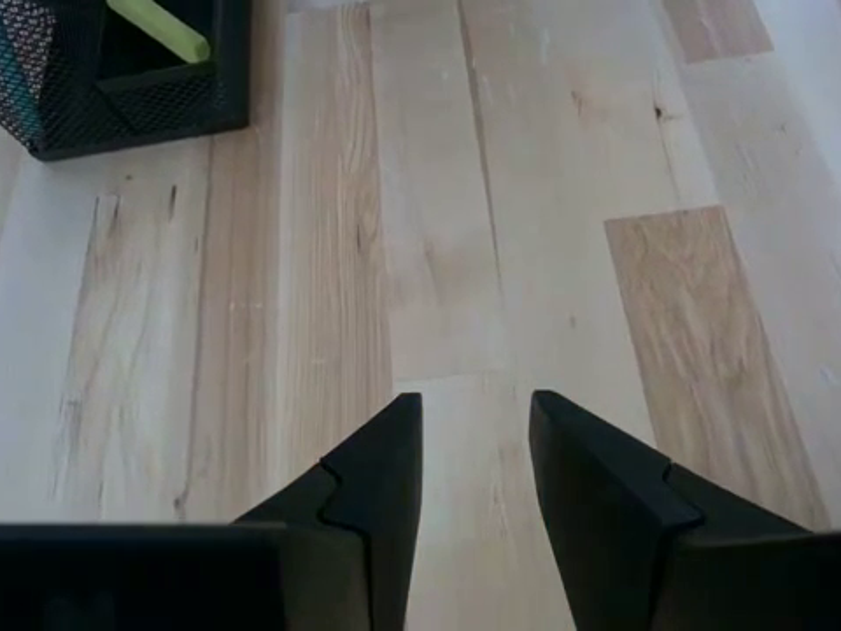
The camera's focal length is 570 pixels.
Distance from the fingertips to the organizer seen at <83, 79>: 0.23 metres.
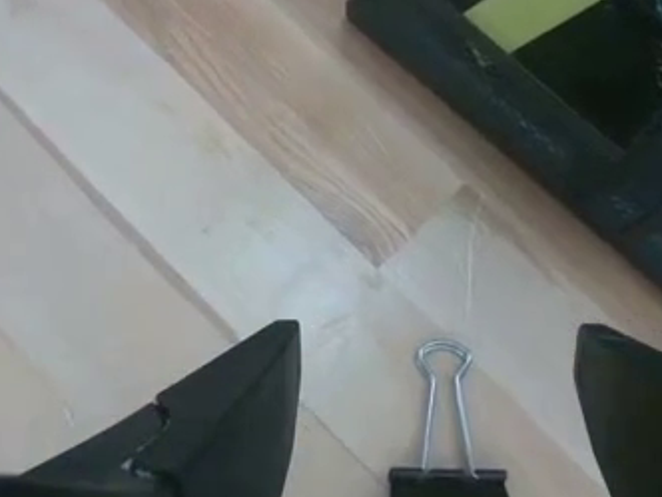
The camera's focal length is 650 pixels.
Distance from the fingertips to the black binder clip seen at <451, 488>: 0.08 metres.
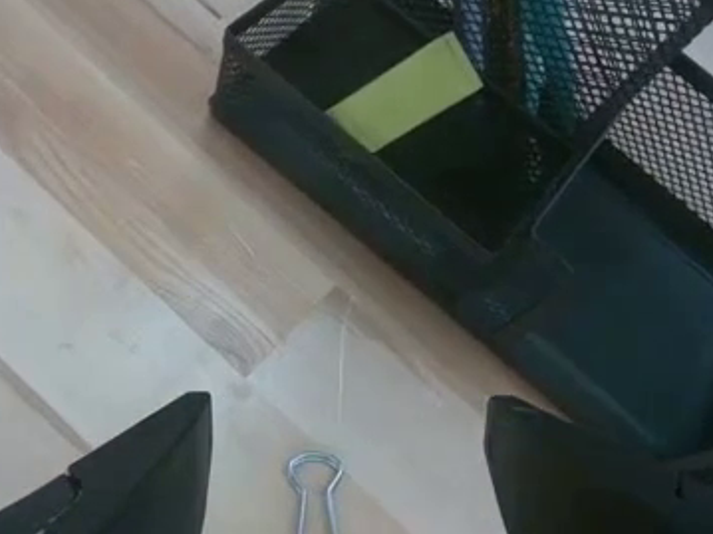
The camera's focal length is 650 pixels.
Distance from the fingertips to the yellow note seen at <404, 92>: 0.14 metres.
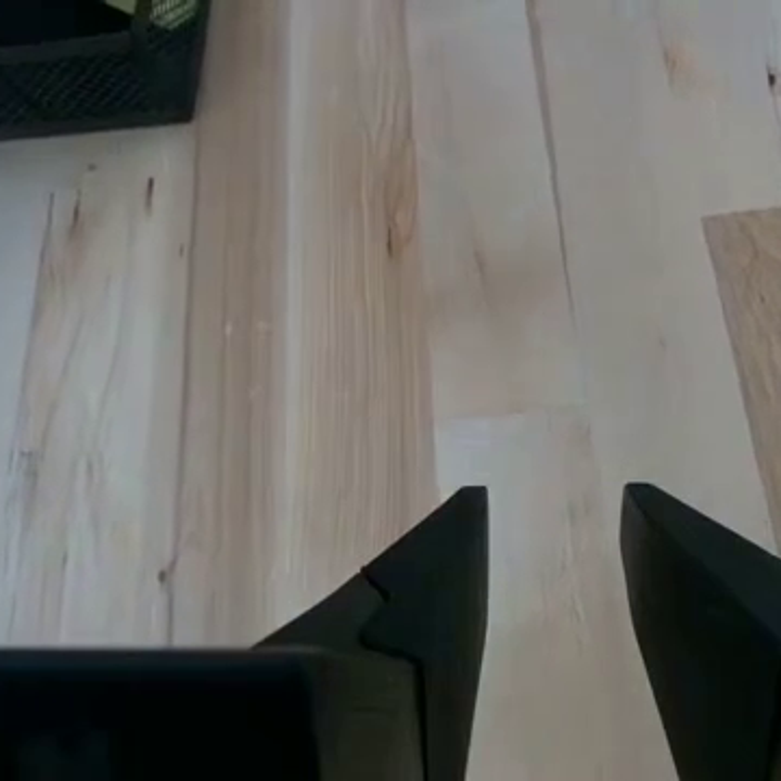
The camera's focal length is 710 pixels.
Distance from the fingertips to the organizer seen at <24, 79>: 0.24 metres.
